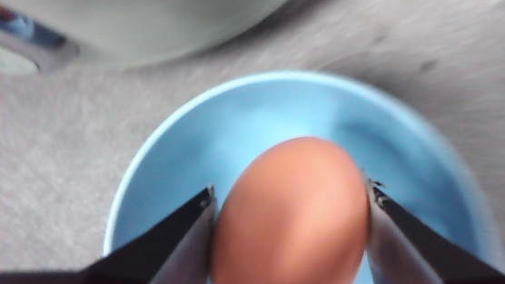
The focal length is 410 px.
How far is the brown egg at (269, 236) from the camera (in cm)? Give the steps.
True size ≈ 4.1 cm
Edge pixels: (214, 236), (366, 236)
Apparent size = 366 - 214 = 152 px
Distance from the camera = focal length * true size / apparent size = 410 * 4.1 / 152 = 11.1 cm
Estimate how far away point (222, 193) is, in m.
0.174
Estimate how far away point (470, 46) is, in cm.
18.0
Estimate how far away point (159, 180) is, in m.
0.149
